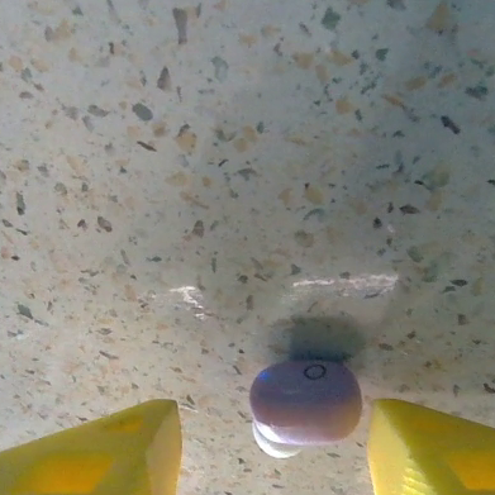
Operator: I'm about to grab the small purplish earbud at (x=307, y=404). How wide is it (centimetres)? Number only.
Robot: 2
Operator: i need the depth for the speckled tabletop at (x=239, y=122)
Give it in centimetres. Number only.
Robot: 8
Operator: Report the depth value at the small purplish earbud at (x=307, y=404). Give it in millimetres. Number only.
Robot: 88
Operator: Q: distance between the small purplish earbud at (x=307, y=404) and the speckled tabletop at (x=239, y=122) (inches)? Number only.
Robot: 2
